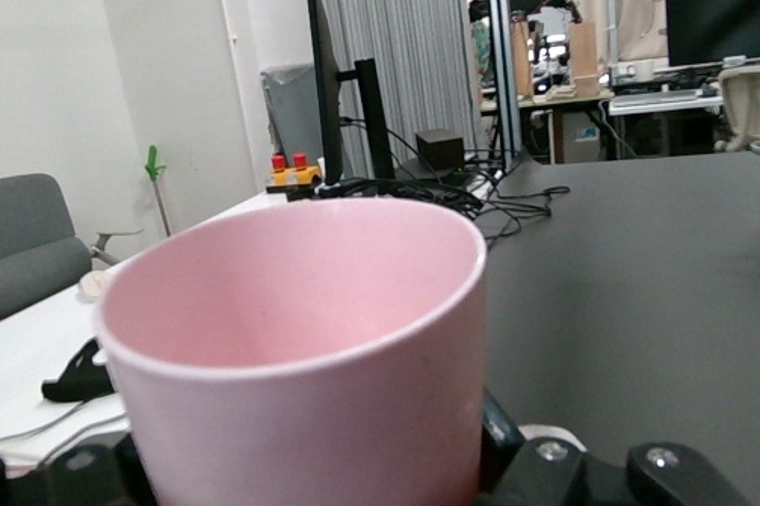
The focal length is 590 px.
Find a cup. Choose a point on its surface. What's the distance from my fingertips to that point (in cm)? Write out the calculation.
Where the fingertips would meet: pixel (338, 413), depth ≈ 16.4 cm
Cup: pixel (295, 345), depth ≈ 14.3 cm
Ahead = object depth - fingertip depth = 14.3 - 16.4 = -2.1 cm
Right of the fingertips ≈ -0.9 cm
Down from the fingertips ≈ -2.5 cm
Total distance = √(ahead² + right² + down²) = √((-2.1)² + (-0.9)² + (-2.5)²) = 3.4 cm
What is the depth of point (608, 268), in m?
0.797
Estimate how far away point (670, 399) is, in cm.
50.3
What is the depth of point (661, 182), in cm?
117.6
